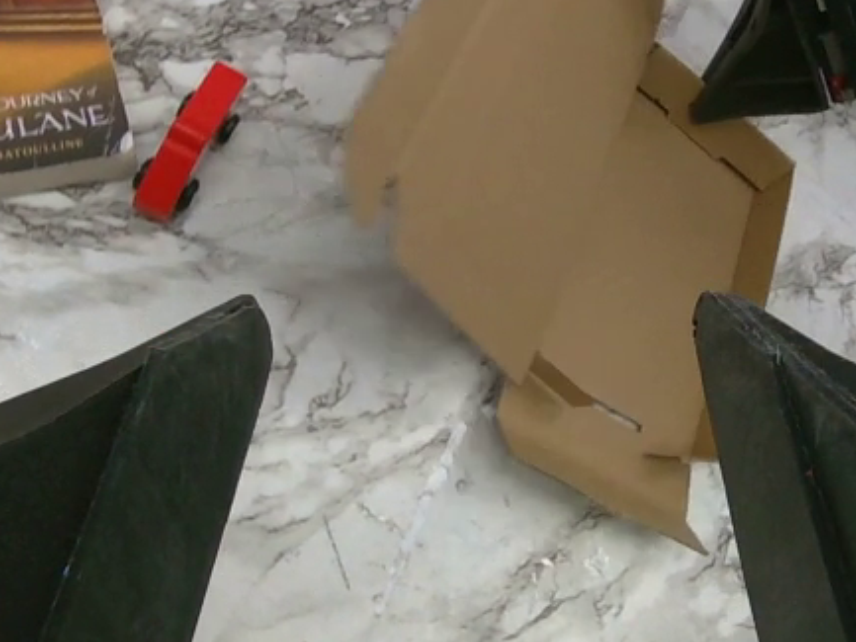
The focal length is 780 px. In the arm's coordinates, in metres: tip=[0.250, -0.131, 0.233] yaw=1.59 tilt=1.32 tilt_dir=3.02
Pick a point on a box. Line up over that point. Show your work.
Box: at (562, 204)
Where the gripper would land: (253, 441)
Gap right in the image ≈ 0.125 m
Gap up in the image ≈ 0.114 m
Image right, in the arm's axes = (cos(yaw), sin(yaw)) = (cos(1.59), sin(1.59)) = (-0.019, 1.000)
Image up, in the arm's axes = (-sin(yaw), cos(yaw)) = (-1.000, -0.019)
Move = gap right * image right + gap up * image up = 0.125 * (-0.019, 1.000) + 0.114 * (-1.000, -0.019) = (-0.116, 0.123) m
Target = tip + move = (0.250, -0.131) + (-0.116, 0.123) = (0.134, -0.008) m
Distance to move = sqrt((-0.116)^2 + 0.123^2) = 0.169 m
Lined up before the move (within 0.02 m)? 0.169 >= 0.02, so no
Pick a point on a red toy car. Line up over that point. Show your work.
Red toy car: at (167, 188)
Where the gripper would land: (253, 441)
Gap right in the image ≈ -0.052 m
Gap up in the image ≈ 0.096 m
Image right, in the arm's axes = (cos(yaw), sin(yaw)) = (cos(1.59), sin(1.59)) = (-0.019, 1.000)
Image up, in the arm's axes = (-sin(yaw), cos(yaw)) = (-1.000, -0.019)
Move = gap right * image right + gap up * image up = -0.052 * (-0.019, 1.000) + 0.096 * (-1.000, -0.019) = (-0.095, -0.054) m
Target = tip + move = (0.250, -0.131) + (-0.095, -0.054) = (0.155, -0.185) m
Distance to move = sqrt((-0.095)^2 + (-0.054)^2) = 0.109 m
Lined up before the move (within 0.02 m)? 0.109 >= 0.02, so no
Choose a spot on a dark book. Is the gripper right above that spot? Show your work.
Dark book: at (0, 93)
Where the gripper would land: (253, 441)
Gap right in the image ≈ -0.119 m
Gap up in the image ≈ 0.127 m
Image right, in the arm's axes = (cos(yaw), sin(yaw)) = (cos(1.59), sin(1.59)) = (-0.019, 1.000)
Image up, in the arm's axes = (-sin(yaw), cos(yaw)) = (-1.000, -0.019)
Move = gap right * image right + gap up * image up = -0.119 * (-0.019, 1.000) + 0.127 * (-1.000, -0.019) = (-0.125, -0.121) m
Target = tip + move = (0.250, -0.131) + (-0.125, -0.121) = (0.125, -0.252) m
Distance to move = sqrt((-0.125)^2 + (-0.121)^2) = 0.174 m
Lined up (within 0.02 m)? 0.174 >= 0.02, so no
